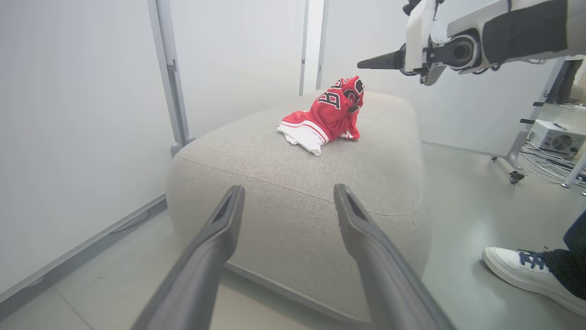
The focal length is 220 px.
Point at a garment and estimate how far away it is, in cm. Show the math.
Location: (312, 127)
Edge pixels: (298, 143), (362, 99)
Size in pixels = √((362 - 298)² + (143 - 99)²) = 78 px
True size ≈ 16.4 cm
Depth = focal length × true size / size in pixels = 220 × 16.4 / 78 = 46.3 cm
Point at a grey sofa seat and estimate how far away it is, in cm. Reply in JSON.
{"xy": [291, 255], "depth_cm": 37.3}
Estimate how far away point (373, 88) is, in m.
1.24
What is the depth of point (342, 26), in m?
1.11
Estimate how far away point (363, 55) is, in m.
1.13
